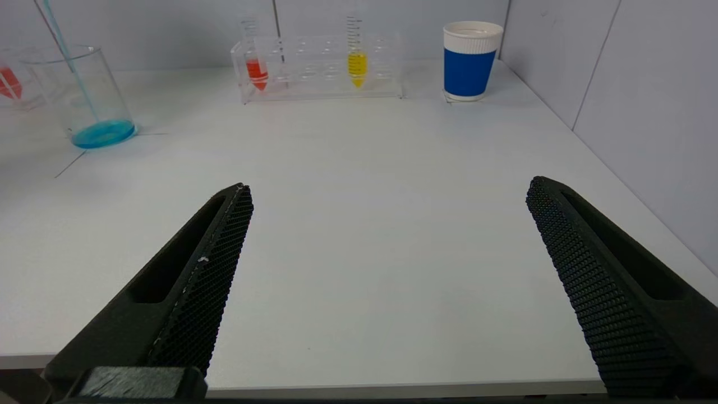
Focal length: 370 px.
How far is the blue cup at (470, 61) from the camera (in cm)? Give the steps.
True span ≈ 6.2 cm
Opposite edges: (444, 61), (492, 61)
Span in pixels = 492 − 444 = 48 px
Depth = focal length × true span ÷ span in pixels = 370 × 6.2 ÷ 48 = 47.8 cm
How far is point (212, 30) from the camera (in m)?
0.637
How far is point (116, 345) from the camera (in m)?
0.068
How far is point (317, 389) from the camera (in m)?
0.205
